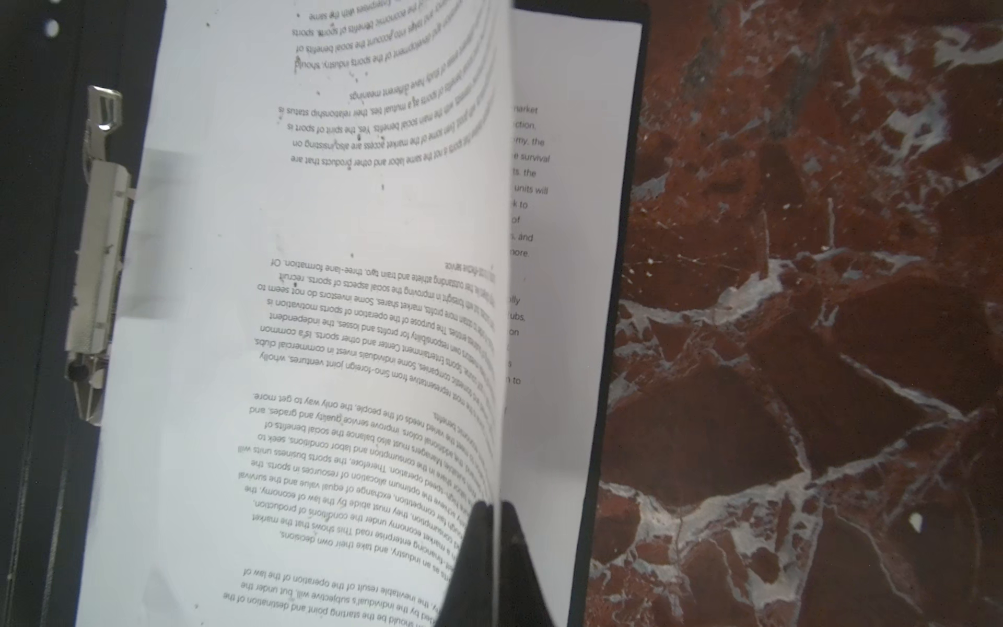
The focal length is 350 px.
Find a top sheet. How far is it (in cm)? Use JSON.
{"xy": [337, 326], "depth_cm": 15.3}
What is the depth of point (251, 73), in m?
0.15
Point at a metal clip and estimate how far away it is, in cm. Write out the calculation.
Position in the image: (95, 260)
Edge pixels: (86, 421), (115, 91)
Span in the image = sqrt((115 - 86)^2 + (421 - 91)^2) = 331 px
True span: about 13.3 cm
Depth = focal length * true span / span in the image = 350 * 13.3 / 331 = 14.1 cm
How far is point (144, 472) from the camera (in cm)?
15.5
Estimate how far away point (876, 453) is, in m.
0.15
